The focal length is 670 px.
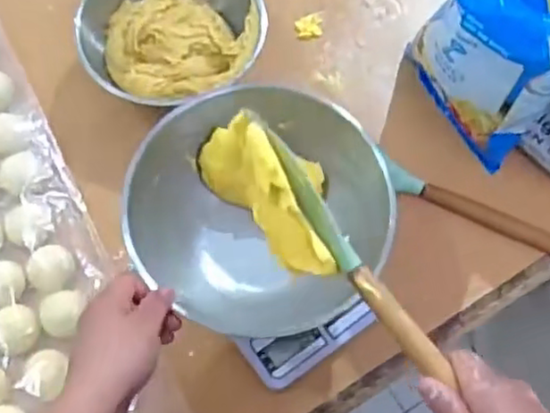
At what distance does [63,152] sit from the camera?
688mm

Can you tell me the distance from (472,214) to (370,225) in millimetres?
126

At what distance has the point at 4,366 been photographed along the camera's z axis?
0.583 meters

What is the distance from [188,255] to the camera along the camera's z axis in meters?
0.605

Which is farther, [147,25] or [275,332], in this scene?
[147,25]

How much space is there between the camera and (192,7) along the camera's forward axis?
711mm

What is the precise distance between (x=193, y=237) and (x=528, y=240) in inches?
12.81

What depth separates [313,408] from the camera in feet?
1.955

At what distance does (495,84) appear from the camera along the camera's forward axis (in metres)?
0.560

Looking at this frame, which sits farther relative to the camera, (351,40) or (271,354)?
(351,40)

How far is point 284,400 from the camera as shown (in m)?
0.598

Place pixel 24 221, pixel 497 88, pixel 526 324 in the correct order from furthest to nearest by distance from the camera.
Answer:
pixel 526 324
pixel 24 221
pixel 497 88

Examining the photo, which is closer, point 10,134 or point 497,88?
point 497,88

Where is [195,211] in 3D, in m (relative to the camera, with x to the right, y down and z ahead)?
(-0.072, 0.004, 0.612)

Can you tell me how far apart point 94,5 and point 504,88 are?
42.6 cm

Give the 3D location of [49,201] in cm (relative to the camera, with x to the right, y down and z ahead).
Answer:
(-22.1, -0.5, 65.4)

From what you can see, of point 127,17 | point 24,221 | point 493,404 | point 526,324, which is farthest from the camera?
point 526,324

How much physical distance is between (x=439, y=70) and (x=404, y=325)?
268 mm

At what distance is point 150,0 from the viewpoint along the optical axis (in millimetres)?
710

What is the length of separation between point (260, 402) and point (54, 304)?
8.19 inches

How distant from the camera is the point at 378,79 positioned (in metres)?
0.738

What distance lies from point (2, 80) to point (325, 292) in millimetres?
415

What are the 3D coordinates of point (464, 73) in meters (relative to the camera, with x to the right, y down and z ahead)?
(0.163, -0.114, 0.580)
